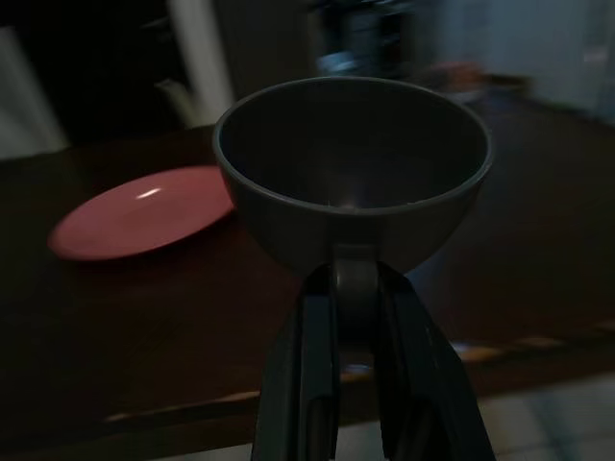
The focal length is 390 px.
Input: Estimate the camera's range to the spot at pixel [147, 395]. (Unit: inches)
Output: The camera is separated from the spot at pixel [147, 395] by 8.6 in.
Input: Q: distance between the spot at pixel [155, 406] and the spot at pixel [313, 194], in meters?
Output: The spot at pixel [313, 194] lies at a distance from the spot at pixel [155, 406] of about 0.147 m.
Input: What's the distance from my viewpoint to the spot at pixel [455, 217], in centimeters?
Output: Along the camera's viewing axis, the spot at pixel [455, 217] is 11.0 cm out.
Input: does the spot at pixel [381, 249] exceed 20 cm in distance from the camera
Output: No.
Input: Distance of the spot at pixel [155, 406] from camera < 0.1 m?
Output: No.
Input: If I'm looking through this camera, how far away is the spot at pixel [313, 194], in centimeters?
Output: The spot at pixel [313, 194] sits 18.1 cm from the camera.
